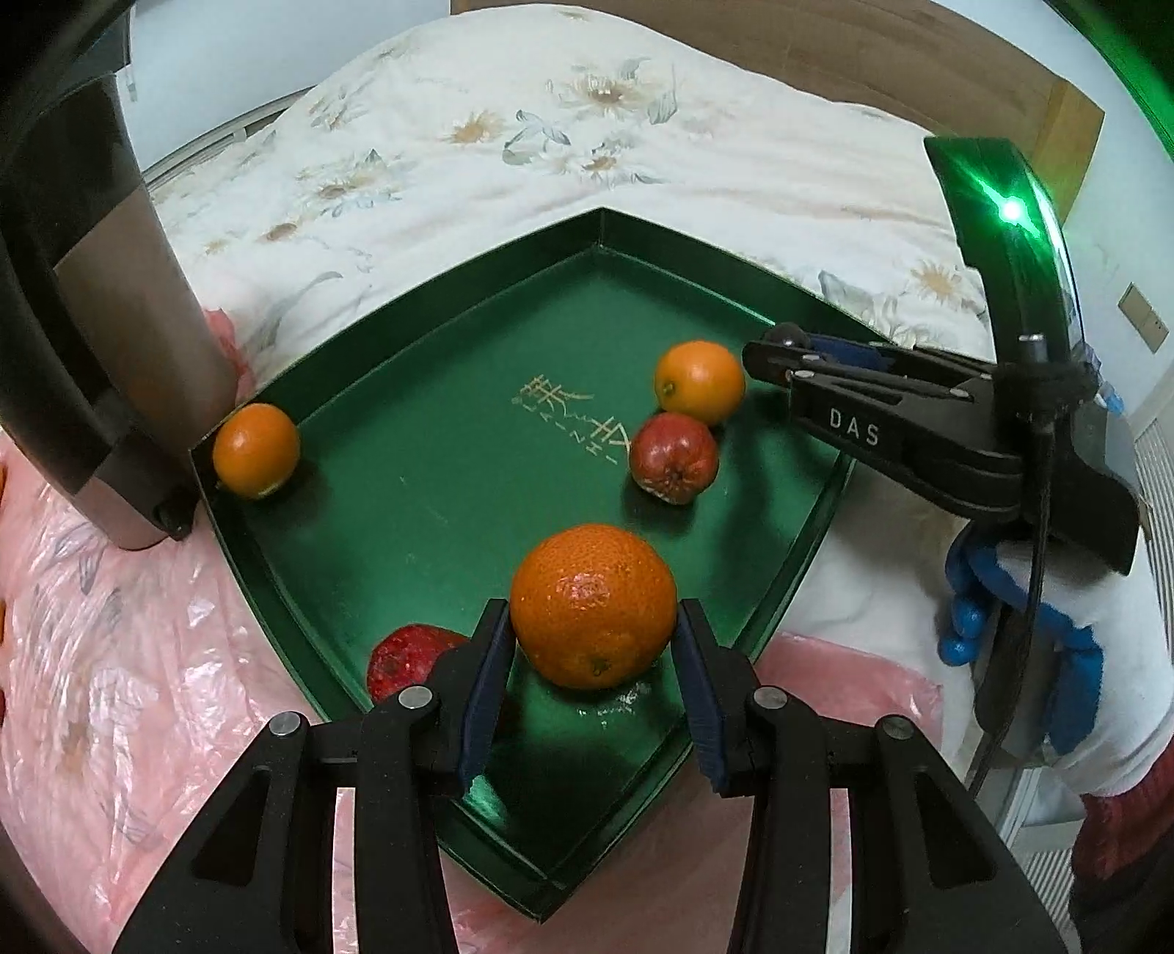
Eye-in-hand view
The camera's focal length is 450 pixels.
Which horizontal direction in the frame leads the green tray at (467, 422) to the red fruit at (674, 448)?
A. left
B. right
B
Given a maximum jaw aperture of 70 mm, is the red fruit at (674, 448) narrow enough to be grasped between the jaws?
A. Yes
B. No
A
